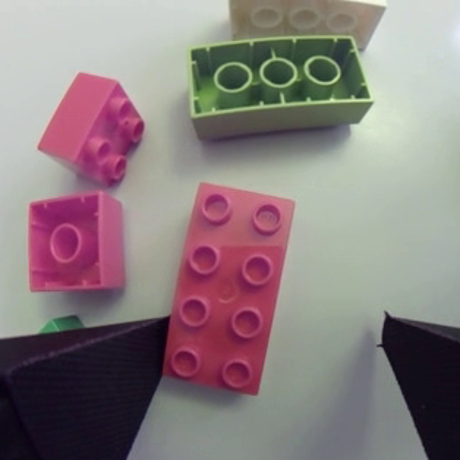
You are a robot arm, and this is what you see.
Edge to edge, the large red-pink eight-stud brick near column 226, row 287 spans 30 mm.
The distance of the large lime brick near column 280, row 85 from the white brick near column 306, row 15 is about 41 mm.
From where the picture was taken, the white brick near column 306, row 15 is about 112 mm away.
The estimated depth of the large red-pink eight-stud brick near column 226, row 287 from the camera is 96 mm.
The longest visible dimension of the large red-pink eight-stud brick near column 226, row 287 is 61 mm.
